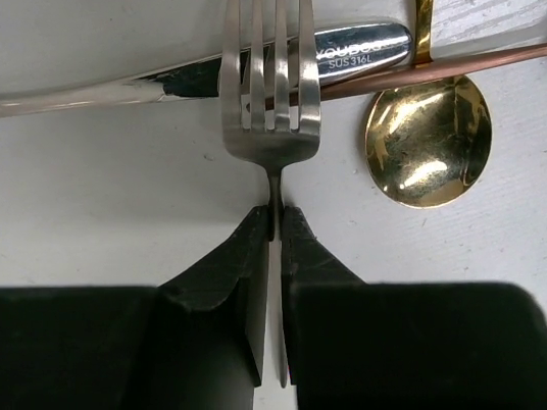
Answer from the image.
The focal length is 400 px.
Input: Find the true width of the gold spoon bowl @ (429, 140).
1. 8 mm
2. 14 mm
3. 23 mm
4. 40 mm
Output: 4
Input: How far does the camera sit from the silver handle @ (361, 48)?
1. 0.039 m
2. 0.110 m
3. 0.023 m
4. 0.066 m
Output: 2
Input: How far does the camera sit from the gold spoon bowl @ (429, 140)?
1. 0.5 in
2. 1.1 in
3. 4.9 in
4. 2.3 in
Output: 3
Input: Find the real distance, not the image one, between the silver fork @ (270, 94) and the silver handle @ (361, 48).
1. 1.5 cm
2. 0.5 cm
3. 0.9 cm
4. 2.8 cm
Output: 4
